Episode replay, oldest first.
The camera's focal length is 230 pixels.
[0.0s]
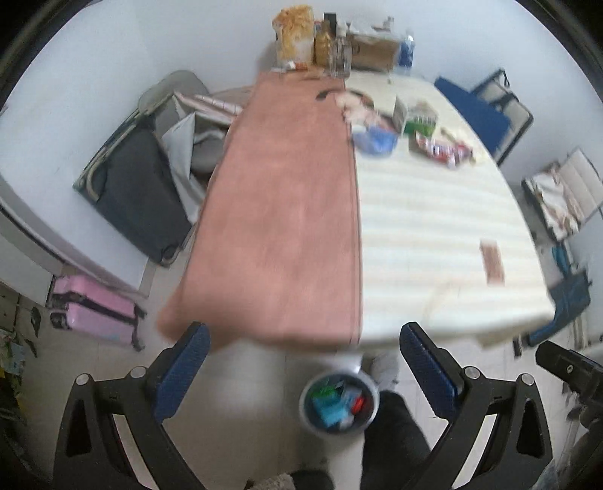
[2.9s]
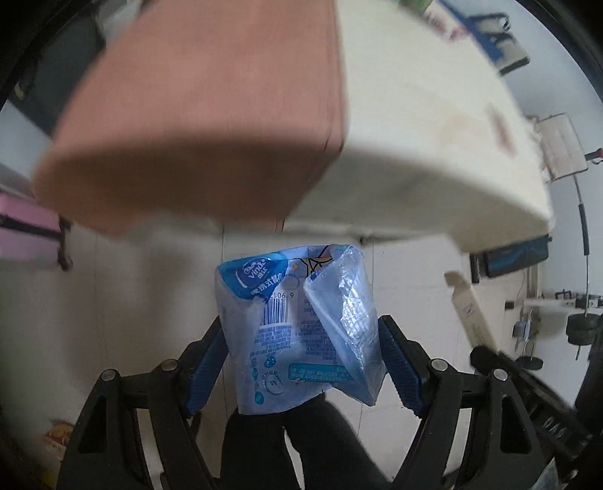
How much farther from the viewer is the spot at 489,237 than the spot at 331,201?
10.9 centimetres

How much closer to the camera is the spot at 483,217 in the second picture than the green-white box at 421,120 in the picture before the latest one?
17.0 centimetres

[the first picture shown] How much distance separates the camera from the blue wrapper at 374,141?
41.9 centimetres

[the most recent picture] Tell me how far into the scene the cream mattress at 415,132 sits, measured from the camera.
17.5 centimetres

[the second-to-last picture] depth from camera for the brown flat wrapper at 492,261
30.7 centimetres

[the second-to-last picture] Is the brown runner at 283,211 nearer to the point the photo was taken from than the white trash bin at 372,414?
yes

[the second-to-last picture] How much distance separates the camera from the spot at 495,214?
35.4 centimetres

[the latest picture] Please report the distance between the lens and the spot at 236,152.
14.8 centimetres

